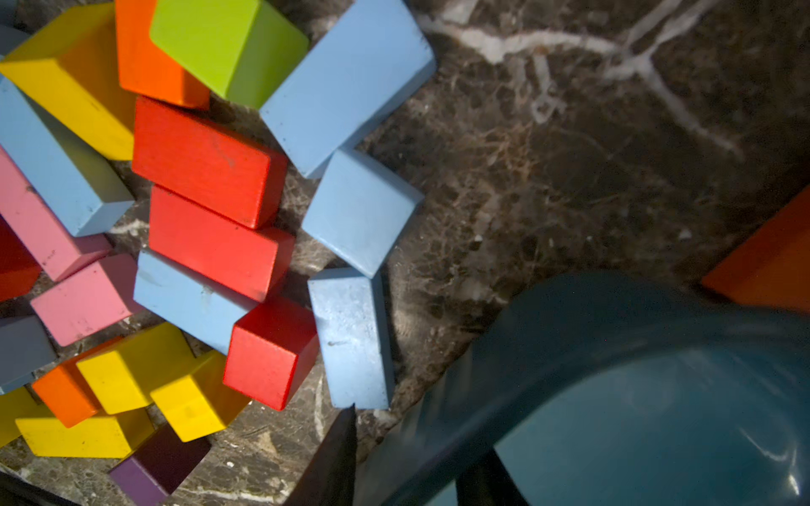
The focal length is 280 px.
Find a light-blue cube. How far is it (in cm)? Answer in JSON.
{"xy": [372, 60], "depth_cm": 9.4}
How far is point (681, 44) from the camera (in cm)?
9.0
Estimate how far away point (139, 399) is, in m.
0.135
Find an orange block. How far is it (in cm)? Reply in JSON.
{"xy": [150, 74], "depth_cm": 10.8}
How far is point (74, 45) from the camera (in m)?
0.103
